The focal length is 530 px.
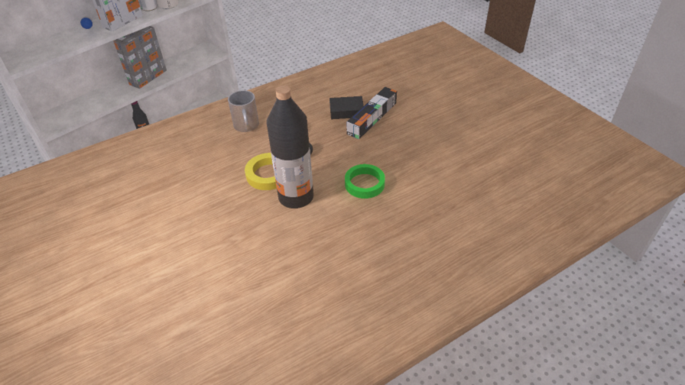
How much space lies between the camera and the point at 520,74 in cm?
166.4

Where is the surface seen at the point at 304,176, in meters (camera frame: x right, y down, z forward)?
(-0.087, -0.036, 1.219)

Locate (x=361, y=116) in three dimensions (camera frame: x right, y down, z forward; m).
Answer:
(0.054, -0.209, 1.456)

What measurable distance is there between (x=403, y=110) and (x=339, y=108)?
0.616ft

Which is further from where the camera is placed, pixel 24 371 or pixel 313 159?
pixel 313 159

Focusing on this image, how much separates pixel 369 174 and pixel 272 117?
0.342 m

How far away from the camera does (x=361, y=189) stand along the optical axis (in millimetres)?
1285

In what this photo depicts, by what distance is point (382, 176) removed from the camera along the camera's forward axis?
51.73 inches

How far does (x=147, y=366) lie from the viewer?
99.8cm

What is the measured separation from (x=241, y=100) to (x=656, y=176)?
1.106 metres

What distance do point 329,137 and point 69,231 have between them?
687 mm

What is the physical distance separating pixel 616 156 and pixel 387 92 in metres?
0.633

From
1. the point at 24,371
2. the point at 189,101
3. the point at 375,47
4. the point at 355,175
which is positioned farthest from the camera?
the point at 189,101

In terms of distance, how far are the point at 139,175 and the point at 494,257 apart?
905mm

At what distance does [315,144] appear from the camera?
4.742ft

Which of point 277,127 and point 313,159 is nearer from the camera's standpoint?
point 277,127

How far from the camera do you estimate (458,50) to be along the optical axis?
1777 mm

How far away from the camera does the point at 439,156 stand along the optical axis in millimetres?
1397

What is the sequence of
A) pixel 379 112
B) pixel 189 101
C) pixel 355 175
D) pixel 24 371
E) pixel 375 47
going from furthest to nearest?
pixel 189 101
pixel 375 47
pixel 379 112
pixel 355 175
pixel 24 371

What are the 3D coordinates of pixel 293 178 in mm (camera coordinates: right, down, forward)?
(-112, -32, 1207)

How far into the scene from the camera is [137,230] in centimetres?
124.0

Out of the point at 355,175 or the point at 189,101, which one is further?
the point at 189,101

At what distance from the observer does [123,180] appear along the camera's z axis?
53.63 inches
